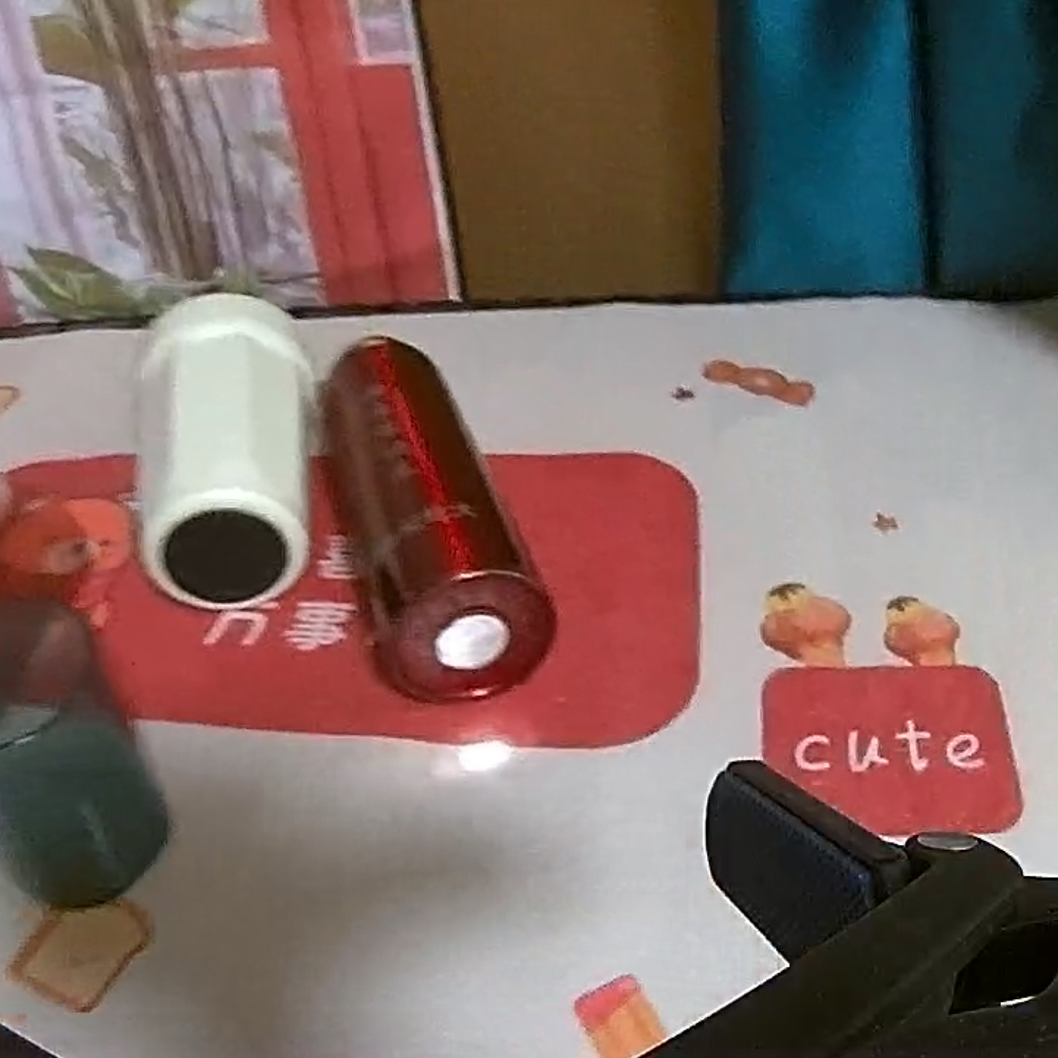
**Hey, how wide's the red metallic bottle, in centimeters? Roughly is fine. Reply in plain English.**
Maybe 6cm.

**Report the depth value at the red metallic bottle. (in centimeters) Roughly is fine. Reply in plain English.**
It's 37cm away.

